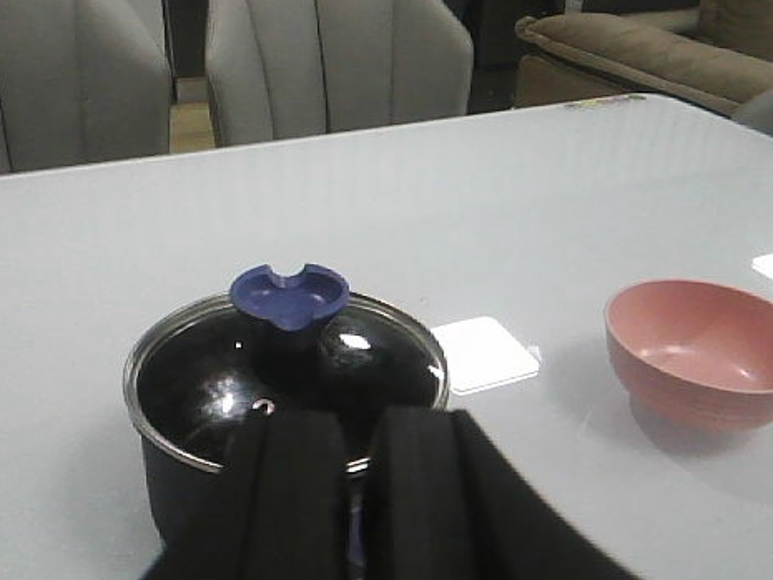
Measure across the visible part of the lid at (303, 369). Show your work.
Actual size ≈ 17.0 cm
Edge pixels: (127, 367), (446, 371)
Size in pixels = sqrt((446 - 127)^2 + (371 - 367)^2) = 319 px
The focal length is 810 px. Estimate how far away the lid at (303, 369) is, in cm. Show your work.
Distance = focal length * actual size / size in pixels = 810 * 17.0 / 319 = 43.2 cm
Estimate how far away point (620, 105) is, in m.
1.126
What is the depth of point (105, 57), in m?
1.243
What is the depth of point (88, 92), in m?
1.267
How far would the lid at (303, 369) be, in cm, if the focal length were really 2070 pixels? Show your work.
Distance = focal length * actual size / size in pixels = 2070 * 17.0 / 319 = 110.3 cm
